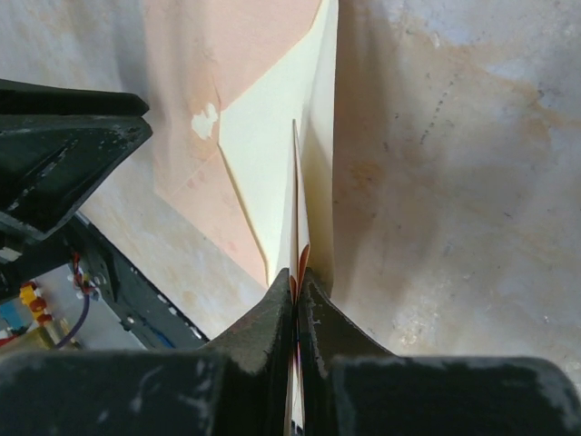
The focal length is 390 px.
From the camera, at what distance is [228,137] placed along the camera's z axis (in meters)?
0.195

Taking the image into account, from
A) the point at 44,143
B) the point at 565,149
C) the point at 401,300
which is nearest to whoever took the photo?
the point at 565,149

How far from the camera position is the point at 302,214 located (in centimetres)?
13.5

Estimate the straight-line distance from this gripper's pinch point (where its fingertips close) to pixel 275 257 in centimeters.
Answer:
6.0

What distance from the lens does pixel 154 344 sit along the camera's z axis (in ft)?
1.339

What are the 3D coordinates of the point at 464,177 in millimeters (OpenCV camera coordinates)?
(55, -13, 121)

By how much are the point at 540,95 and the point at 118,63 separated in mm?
227

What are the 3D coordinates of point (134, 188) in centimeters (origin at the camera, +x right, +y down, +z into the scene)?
(-11.5, -2.2, 29.7)

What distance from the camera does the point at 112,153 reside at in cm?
21.2

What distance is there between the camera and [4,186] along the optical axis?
20.0 centimetres

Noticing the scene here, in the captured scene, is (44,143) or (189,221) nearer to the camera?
(44,143)

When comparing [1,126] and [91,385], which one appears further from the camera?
[1,126]

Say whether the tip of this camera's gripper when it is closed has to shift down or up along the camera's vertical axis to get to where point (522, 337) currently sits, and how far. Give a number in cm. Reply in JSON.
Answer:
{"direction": "down", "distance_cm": 1.9}

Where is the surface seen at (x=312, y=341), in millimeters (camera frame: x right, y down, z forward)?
(5, 25, 80)

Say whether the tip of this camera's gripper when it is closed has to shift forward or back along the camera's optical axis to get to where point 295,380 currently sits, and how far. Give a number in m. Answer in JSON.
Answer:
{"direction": "back", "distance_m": 0.039}

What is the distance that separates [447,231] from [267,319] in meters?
0.074

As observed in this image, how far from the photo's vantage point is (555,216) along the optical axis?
0.352ft

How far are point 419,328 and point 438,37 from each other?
0.109m

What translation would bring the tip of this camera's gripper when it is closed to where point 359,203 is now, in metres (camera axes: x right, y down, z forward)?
(0.024, -0.027, 0.006)

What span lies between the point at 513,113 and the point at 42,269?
468 mm

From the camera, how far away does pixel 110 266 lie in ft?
1.322

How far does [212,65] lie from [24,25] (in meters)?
0.234

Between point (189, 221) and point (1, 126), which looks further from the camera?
point (189, 221)

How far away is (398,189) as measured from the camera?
0.140 metres

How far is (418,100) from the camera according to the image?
0.399ft

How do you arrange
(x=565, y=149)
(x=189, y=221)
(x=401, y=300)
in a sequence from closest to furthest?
(x=565, y=149), (x=401, y=300), (x=189, y=221)

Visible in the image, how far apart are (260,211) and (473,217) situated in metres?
0.107
